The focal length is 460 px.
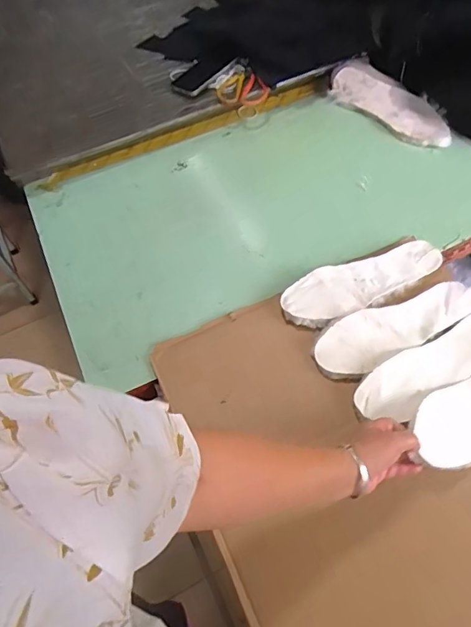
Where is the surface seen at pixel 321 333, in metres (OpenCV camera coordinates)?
(0.130, 0.030, 0.701)

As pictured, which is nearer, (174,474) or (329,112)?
(174,474)

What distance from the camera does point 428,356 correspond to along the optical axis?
2.158ft

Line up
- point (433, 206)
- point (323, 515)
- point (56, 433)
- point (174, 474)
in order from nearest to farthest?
point (56, 433) < point (174, 474) < point (323, 515) < point (433, 206)

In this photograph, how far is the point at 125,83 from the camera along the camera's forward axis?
107.5 centimetres

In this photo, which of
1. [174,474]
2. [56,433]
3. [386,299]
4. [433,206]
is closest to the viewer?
[56,433]

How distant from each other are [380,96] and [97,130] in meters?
0.648

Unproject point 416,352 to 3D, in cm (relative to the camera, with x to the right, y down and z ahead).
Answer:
(25.7, 5.6, 65.8)

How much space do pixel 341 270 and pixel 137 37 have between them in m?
0.978

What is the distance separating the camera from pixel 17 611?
0.193m

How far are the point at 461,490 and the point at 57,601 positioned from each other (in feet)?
1.761

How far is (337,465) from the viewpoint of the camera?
49.3 centimetres

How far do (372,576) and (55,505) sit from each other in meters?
0.468

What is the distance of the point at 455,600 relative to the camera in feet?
1.742

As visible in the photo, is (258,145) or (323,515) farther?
(258,145)

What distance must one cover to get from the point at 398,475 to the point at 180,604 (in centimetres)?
81.3

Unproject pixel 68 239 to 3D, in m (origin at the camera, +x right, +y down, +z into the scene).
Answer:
(-0.328, -0.145, 0.911)

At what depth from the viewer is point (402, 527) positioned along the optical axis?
0.565 metres

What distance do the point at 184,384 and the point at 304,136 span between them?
577mm

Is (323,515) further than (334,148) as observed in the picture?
No

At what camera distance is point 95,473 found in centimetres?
23.0

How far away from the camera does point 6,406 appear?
8.06 inches

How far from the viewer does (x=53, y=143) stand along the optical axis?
1175 millimetres
